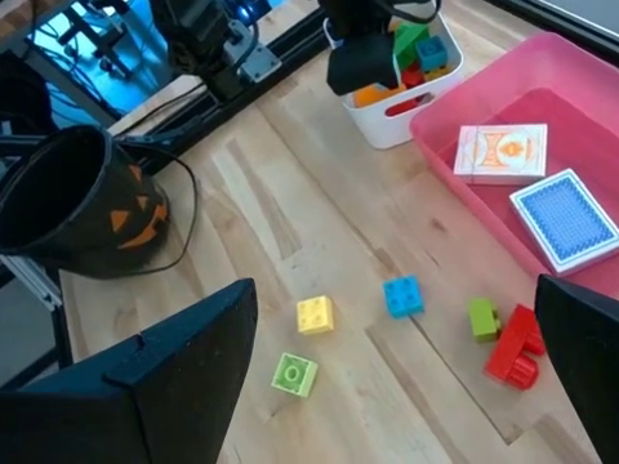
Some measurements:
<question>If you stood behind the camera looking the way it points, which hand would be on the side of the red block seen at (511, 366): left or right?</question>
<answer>right</answer>
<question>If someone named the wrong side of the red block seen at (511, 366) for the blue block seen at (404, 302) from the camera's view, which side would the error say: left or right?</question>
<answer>right</answer>
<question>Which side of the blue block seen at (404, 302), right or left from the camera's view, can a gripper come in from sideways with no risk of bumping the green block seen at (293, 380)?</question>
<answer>right</answer>
